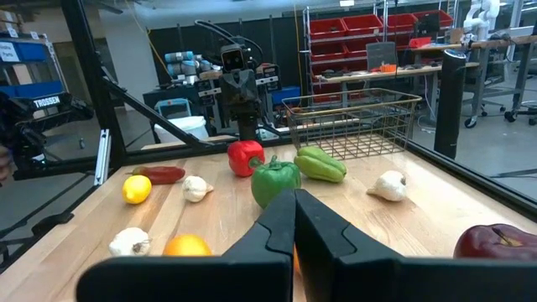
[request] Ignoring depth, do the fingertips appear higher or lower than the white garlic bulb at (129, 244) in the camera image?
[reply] higher
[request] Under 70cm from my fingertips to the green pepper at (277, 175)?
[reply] yes
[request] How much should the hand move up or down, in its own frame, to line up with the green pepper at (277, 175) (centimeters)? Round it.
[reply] down by 12
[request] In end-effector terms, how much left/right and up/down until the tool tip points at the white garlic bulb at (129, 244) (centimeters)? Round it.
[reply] left by 19 and down by 18
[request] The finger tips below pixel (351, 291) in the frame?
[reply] no
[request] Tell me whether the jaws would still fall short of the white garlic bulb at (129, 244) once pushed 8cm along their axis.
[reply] yes
